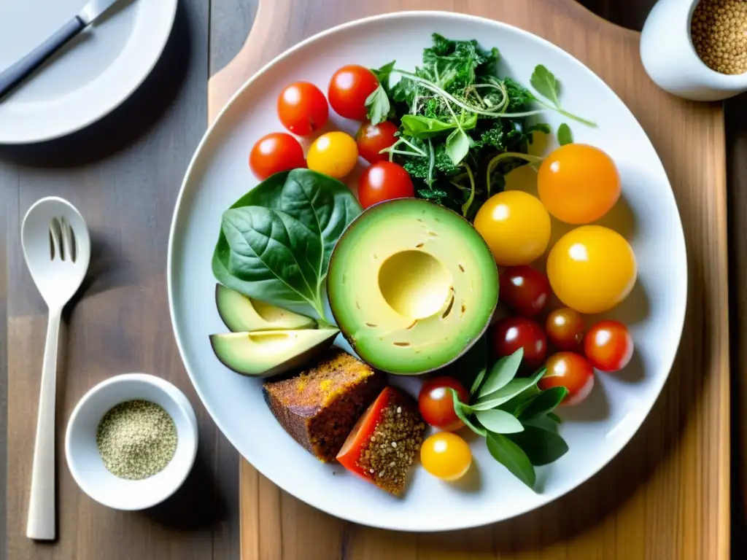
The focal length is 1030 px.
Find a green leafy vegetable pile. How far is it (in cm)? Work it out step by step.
Location: (462, 121)
Endpoints: (368, 114), (592, 125)
Size in the image = sqrt((592 - 368)^2 + (125 - 114)^2) = 224 px
Real size: about 11.3 cm
Depth = focal length * real size / size in the image = 1030 * 11.3 / 224 = 52.0 cm
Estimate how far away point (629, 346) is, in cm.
50.7
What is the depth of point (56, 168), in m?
0.588
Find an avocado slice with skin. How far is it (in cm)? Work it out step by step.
Location: (411, 285)
Endpoints: (405, 198), (418, 373)
Size in the image = sqrt((418 - 405)^2 + (373 - 198)^2) = 175 px
Real size: about 8.3 cm
Depth = focal length * real size / size in the image = 1030 * 8.3 / 175 = 48.9 cm
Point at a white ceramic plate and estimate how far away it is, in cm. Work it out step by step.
Location: (486, 475)
Endpoints: (176, 210), (676, 348)
Size in the image = sqrt((676 - 176)^2 + (348 - 210)^2) = 519 px
Real size: about 26.3 cm
Depth = focal length * real size / size in the image = 1030 * 26.3 / 519 = 52.2 cm
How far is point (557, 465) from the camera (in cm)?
51.4
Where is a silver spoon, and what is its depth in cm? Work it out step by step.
Location: (57, 289)
Endpoints: (41, 537), (57, 199)
Size in the image = sqrt((57 - 41)^2 + (537 - 199)^2) = 338 px
Real size: about 18.6 cm
Depth = focal length * real size / size in the image = 1030 * 18.6 / 338 = 56.7 cm
